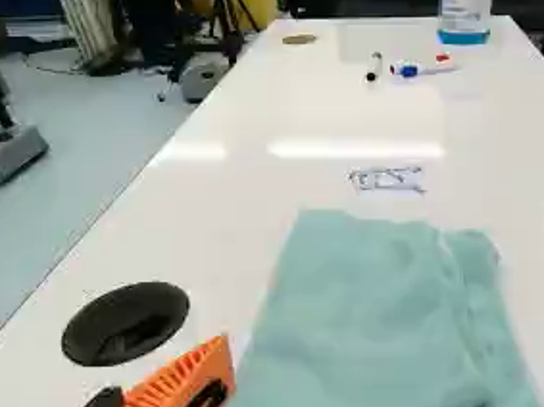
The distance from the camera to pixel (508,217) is 41.0 centimeters.
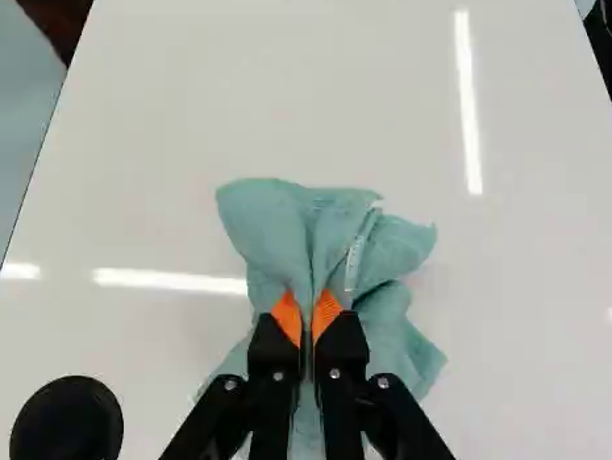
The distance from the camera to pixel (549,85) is 34.7 centimeters.
